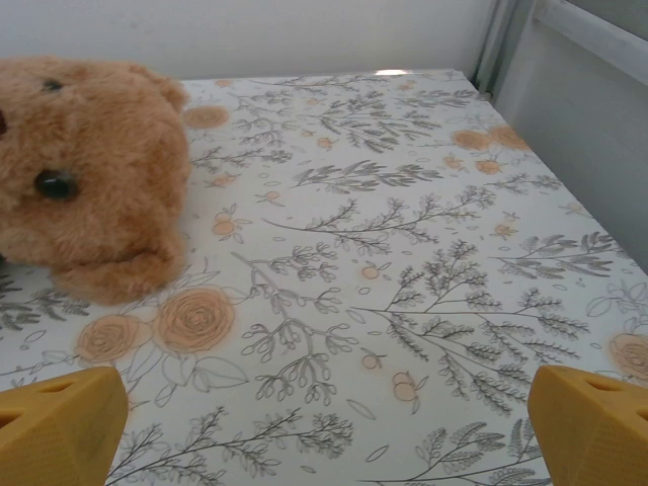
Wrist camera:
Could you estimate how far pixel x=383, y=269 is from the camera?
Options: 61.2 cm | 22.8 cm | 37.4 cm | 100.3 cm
22.8 cm
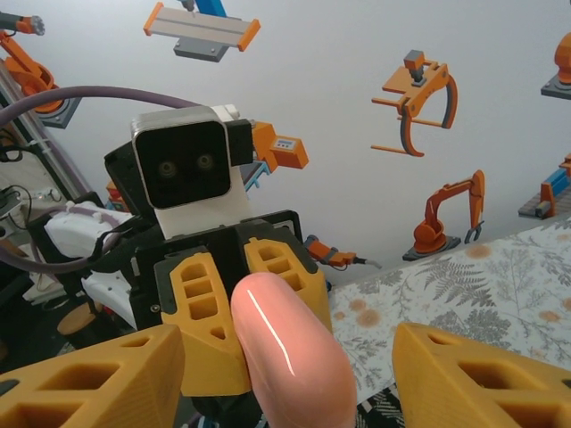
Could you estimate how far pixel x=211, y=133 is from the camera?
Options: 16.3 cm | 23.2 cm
16.3 cm
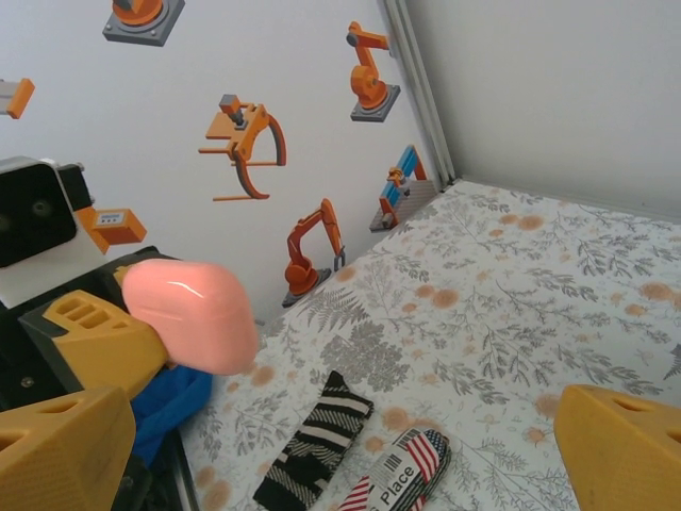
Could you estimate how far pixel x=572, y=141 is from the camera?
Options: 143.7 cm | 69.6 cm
69.6 cm
